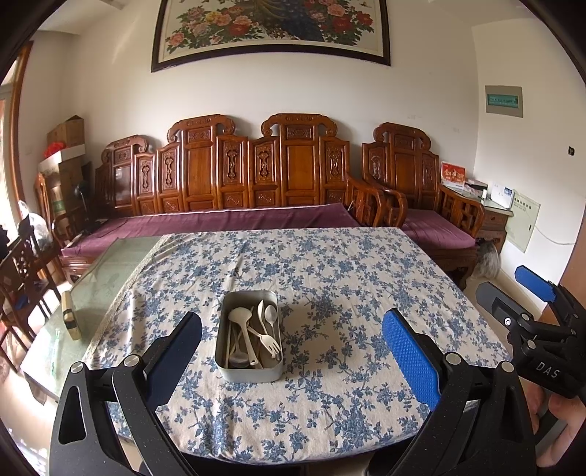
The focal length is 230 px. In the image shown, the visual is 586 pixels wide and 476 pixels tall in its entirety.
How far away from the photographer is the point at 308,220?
1.316 metres

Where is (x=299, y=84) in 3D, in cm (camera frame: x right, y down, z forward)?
(4.9, -115.7, 127.0)

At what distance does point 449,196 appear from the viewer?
4.585 feet

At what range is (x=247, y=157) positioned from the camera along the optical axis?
1429 millimetres

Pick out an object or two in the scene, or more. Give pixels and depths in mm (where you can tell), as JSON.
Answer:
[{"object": "grey metal tin", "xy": [234, 372], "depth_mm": 338}, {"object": "blue-flowered tablecloth", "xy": [330, 263], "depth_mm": 720}, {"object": "carved wooden sofa", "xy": [256, 175], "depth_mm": 1469}, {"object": "bare glass tabletop strip", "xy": [102, 278]}]

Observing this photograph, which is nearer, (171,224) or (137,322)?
(137,322)

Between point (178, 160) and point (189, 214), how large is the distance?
1.348 feet

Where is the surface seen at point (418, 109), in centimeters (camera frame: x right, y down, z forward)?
(100.6, -112.2, 134.7)

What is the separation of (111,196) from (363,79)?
2.207m

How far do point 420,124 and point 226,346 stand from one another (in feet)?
6.391

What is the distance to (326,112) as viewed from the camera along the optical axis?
4.522 ft

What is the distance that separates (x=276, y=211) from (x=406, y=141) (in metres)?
1.140

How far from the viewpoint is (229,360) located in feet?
1.291

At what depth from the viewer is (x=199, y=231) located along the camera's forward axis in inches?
47.23

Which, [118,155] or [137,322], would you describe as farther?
[118,155]

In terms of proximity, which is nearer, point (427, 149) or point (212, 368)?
point (212, 368)

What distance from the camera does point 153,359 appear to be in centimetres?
6.8

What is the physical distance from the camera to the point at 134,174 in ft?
4.522
